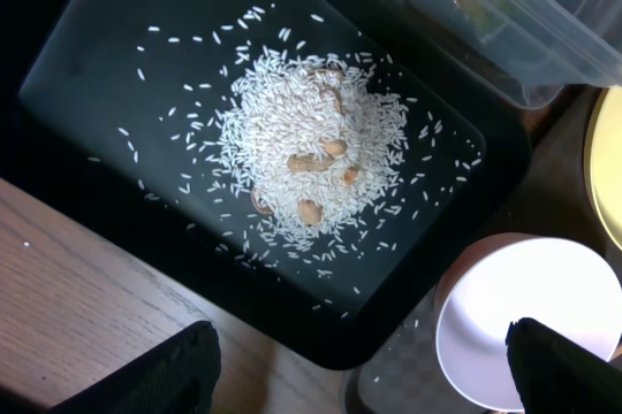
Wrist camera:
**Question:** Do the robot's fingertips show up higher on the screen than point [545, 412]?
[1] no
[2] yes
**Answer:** [2]

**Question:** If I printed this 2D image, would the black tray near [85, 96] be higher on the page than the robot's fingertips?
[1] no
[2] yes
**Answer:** [2]

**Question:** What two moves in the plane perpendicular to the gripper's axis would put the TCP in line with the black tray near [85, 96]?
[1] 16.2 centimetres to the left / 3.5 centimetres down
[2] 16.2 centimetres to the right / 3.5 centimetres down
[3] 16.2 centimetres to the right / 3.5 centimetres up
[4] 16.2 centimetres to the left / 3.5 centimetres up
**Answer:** [4]

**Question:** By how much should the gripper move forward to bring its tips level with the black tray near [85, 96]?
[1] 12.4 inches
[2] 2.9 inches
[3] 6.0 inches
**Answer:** [3]

